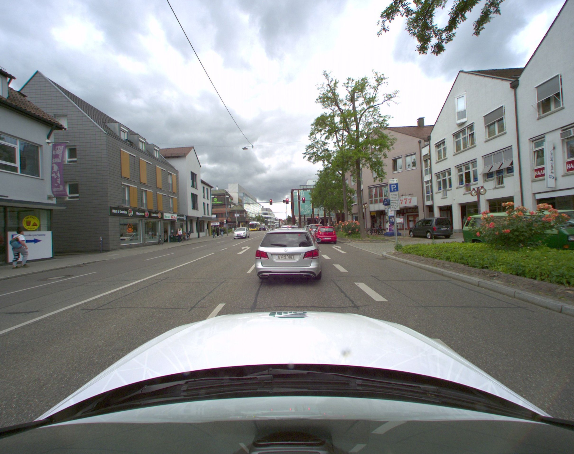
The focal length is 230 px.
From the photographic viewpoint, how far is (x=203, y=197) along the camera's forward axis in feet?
147

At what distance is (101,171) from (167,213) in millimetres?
9023

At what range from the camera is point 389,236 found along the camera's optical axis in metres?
23.8

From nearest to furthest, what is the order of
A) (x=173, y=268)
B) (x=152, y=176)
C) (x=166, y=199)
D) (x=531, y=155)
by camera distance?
(x=173, y=268) → (x=531, y=155) → (x=152, y=176) → (x=166, y=199)

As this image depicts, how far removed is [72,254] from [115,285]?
15410 millimetres

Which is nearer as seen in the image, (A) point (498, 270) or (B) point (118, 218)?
(A) point (498, 270)

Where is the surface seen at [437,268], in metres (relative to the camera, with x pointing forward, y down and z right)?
(7.21, 1.28, 4.69)

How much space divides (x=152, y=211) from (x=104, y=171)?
642cm

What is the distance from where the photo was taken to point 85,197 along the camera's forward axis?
17.4 metres

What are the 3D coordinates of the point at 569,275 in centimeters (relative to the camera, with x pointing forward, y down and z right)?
(476, 98, 577)

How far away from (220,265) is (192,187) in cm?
2782

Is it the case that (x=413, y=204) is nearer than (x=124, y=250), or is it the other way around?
(x=124, y=250)

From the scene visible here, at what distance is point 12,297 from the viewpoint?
5415mm

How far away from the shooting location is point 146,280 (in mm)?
6624

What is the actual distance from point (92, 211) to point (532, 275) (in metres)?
23.8

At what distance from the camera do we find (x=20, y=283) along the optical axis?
7131 mm

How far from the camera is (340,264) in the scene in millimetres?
8907

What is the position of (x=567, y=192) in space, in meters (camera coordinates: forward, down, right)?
(14.68, -2.14, 17.73)

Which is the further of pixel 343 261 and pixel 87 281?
pixel 343 261

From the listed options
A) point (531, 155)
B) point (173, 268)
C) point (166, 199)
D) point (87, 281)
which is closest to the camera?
point (87, 281)

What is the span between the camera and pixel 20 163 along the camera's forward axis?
12.0m

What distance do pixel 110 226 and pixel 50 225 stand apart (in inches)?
156

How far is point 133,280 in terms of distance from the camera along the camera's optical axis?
6.77 meters
